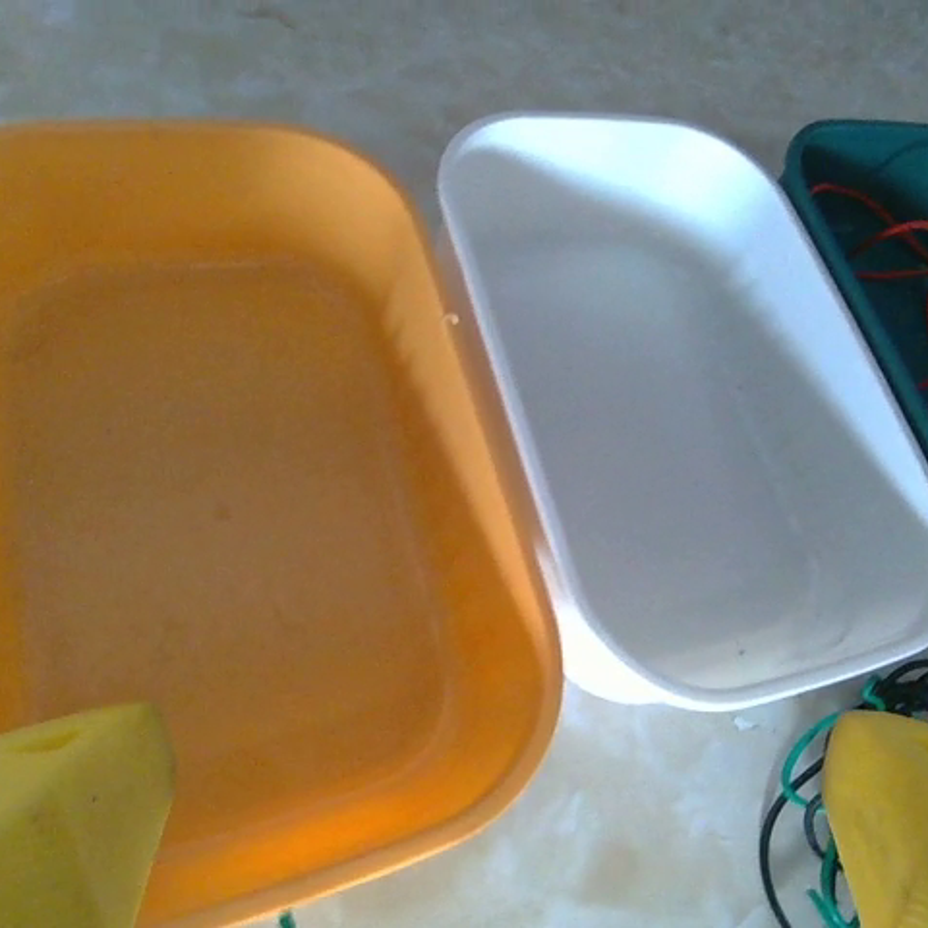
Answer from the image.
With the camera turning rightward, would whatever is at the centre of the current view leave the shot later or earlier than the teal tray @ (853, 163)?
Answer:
Earlier.
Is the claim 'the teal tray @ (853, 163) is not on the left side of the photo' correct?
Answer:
Yes.
